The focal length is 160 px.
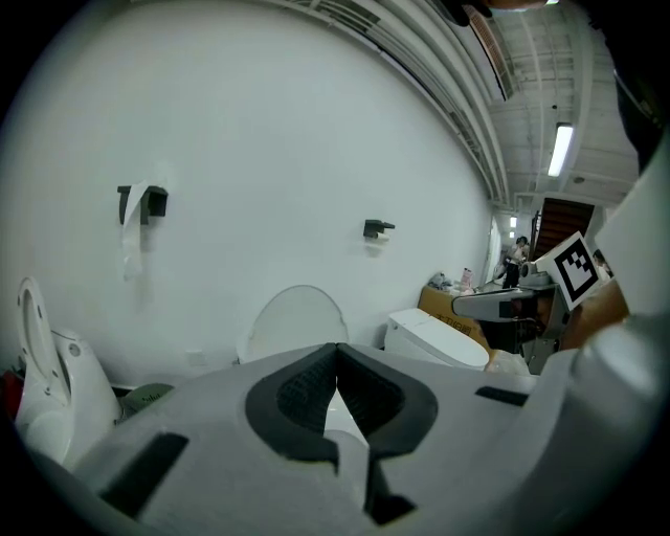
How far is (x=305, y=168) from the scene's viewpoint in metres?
0.671

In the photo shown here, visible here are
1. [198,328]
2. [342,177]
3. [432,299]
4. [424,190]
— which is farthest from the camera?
[432,299]

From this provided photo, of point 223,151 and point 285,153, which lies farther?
point 285,153

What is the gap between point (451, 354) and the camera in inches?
27.56

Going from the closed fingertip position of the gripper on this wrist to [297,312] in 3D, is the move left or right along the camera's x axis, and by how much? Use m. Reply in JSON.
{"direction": "left", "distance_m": 0.119}

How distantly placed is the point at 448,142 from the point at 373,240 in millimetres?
1704

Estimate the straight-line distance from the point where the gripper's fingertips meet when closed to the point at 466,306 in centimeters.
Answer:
16.9

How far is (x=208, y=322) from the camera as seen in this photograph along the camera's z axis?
59.2cm

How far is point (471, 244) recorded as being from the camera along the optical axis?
2.240 metres

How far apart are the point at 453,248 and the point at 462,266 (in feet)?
2.109

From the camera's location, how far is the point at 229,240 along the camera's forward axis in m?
0.582

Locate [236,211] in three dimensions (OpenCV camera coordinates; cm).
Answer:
(-40.8, -22.8, 56.9)

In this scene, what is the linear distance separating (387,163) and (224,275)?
45.06 inches

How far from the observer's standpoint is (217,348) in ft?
2.059

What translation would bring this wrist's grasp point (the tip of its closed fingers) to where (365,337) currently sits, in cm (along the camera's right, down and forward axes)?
(23.4, 50.5, 106.8)

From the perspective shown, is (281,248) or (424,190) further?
(424,190)

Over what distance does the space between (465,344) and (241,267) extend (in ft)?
4.418

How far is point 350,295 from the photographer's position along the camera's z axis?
3.246ft

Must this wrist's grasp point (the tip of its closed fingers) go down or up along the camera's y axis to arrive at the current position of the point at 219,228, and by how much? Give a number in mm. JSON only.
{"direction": "up", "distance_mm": 210}

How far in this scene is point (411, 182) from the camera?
107.7cm

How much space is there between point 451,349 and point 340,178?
45.50 inches

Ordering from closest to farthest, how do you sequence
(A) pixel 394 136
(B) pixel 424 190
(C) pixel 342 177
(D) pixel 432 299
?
(C) pixel 342 177, (A) pixel 394 136, (B) pixel 424 190, (D) pixel 432 299

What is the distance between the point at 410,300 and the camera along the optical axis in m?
1.412

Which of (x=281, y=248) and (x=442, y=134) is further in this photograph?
(x=442, y=134)

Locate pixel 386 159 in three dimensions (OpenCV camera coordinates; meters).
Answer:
(0.342, -0.716, 0.905)

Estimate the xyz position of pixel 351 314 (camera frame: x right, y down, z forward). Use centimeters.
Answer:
(10.7, 31.9, 103.3)

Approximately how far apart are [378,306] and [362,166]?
0.962 metres
